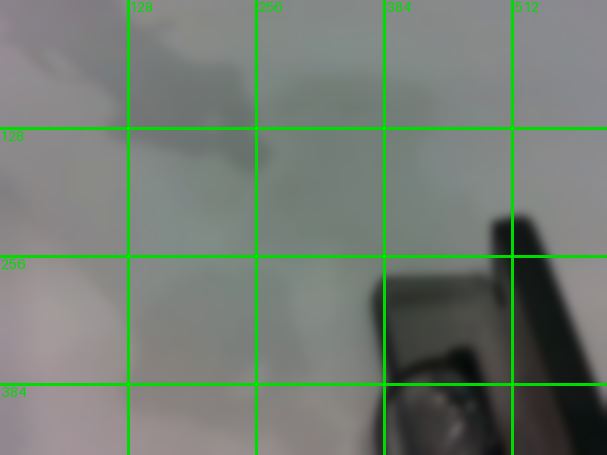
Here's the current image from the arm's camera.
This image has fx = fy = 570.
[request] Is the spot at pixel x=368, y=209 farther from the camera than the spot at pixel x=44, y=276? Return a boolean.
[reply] true
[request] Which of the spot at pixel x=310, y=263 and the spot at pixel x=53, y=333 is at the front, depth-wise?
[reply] the spot at pixel x=53, y=333
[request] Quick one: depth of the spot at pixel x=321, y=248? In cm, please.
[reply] 31.9 centimeters
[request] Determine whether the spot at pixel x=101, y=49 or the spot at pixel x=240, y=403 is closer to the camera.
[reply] the spot at pixel x=240, y=403
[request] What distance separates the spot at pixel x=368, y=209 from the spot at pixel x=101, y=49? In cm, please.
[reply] 19.2 centimeters
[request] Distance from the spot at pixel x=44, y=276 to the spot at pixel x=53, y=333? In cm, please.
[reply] 3.0 centimeters
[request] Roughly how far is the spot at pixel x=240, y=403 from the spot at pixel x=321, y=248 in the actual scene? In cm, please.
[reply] 9.4 centimeters
